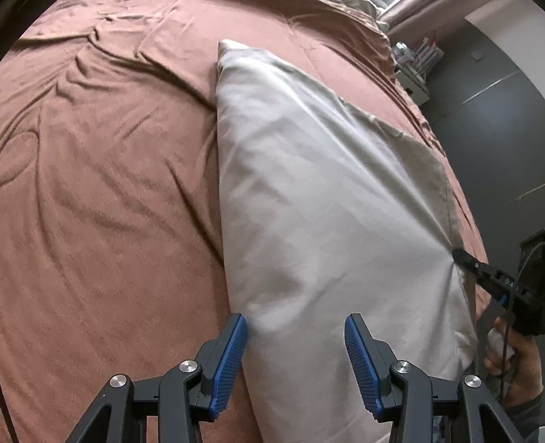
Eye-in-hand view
From the lens, the bed at <91, 216> is about 12.8 centimeters away.
From the lens, the beige garment at <324, 200> is about 15.3 centimeters away.
From the lens, the surface at <258, 89> is about 18.9 centimeters away.
